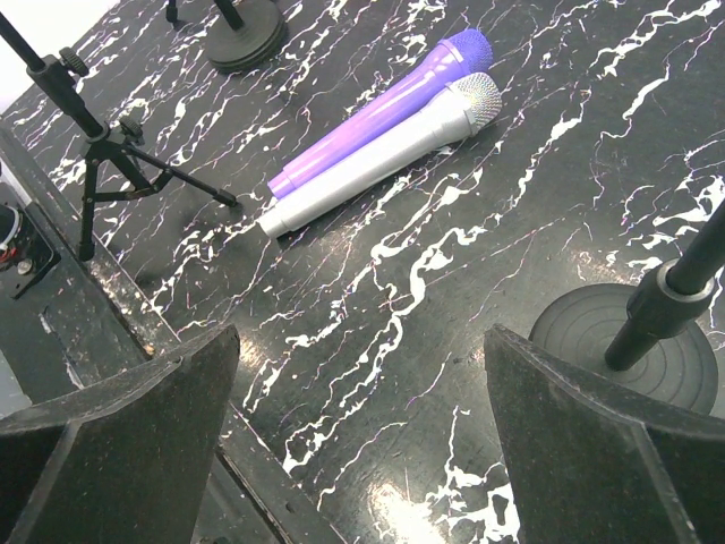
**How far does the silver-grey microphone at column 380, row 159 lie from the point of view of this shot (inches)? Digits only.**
15

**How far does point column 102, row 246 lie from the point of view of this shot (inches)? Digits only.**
20

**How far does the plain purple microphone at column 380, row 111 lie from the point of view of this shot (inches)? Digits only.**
16

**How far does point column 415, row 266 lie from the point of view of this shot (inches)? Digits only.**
14

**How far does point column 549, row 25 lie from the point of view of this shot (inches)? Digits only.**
17

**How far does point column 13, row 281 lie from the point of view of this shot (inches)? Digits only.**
20

